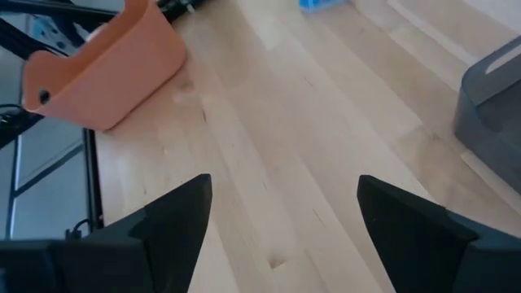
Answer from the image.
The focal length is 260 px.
Getting the TCP in line with the grey bin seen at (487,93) takes 224 millimeters right and 12 millimeters up.
The camera sees the grey bin at a depth of 268 millimeters.
